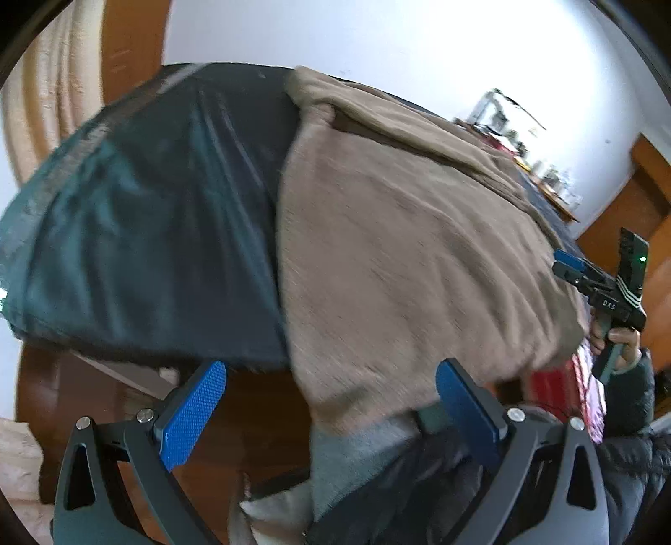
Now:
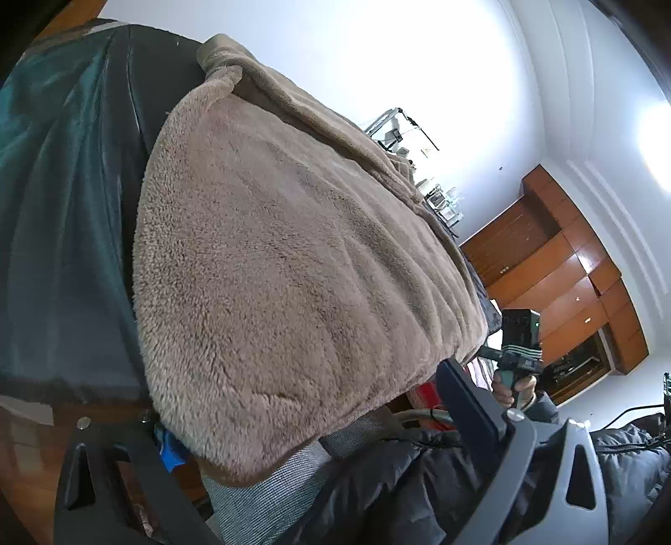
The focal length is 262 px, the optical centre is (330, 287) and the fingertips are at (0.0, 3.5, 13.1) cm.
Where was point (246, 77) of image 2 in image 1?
[339, 113]
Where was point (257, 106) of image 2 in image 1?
[354, 134]
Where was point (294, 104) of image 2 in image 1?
[387, 127]
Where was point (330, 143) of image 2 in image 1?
[427, 154]
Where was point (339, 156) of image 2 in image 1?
[438, 165]
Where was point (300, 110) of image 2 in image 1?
[394, 132]
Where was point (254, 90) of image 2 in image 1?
[348, 121]
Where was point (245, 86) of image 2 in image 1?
[339, 119]
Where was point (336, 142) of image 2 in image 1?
[433, 153]
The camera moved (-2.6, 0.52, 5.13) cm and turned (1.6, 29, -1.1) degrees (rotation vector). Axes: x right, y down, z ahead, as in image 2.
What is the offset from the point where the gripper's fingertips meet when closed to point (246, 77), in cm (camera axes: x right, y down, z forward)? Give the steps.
Same point in image 1: (339, 113)
Lens distortion: too large to triangulate
Depth ~ 17.4 cm
Right of the camera ~ -7.8 cm
Down from the camera ~ -19.6 cm
Offset = (right, down, depth) - fingertips = (-7.8, -19.6, 17.4) - (0.0, 3.5, 13.1) = (-7.8, -23.1, 4.3) cm
If I closed now, would that point be between the fingertips? no
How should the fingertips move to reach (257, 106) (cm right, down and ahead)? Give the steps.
Same point in image 1: (354, 134)
Lens distortion: too large to triangulate
Depth ~ 19.4 cm
Right of the camera ~ -6.8 cm
Down from the camera ~ -17.0 cm
Offset = (right, down, depth) - fingertips = (-6.8, -17.0, 19.4) - (0.0, 3.5, 13.1) = (-6.8, -20.5, 6.3) cm
If I closed now, would that point be between the fingertips? no
